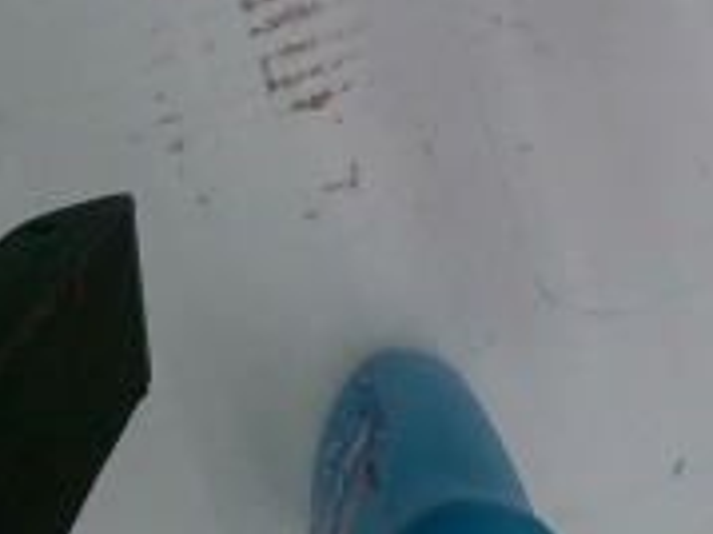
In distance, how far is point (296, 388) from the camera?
0.35 meters

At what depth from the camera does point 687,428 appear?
35.7 centimetres

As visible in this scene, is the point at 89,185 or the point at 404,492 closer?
the point at 404,492

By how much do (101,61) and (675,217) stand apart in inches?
9.27

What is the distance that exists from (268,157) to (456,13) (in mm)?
93

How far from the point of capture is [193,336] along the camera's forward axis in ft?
1.13

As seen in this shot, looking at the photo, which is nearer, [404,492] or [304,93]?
[404,492]

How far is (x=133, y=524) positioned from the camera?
350mm

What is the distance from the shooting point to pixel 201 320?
0.34 m

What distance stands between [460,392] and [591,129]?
0.12 meters

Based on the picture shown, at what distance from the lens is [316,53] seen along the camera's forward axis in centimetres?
33.4

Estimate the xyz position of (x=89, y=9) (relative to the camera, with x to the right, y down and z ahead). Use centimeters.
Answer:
(-10.1, -9.8, 32.9)

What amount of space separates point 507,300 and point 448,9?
11.8 cm

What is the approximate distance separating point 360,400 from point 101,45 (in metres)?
0.17

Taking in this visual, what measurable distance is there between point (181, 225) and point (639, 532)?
0.22 m

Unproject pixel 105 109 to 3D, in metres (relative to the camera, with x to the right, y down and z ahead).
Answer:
(-0.095, -0.060, 0.333)

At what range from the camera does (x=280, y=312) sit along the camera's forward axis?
1.128ft

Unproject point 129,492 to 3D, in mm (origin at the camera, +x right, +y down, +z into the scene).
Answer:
(-86, 85, 349)

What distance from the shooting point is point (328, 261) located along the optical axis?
34.3cm

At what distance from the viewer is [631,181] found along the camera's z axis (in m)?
0.34

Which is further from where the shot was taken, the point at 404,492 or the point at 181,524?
the point at 181,524
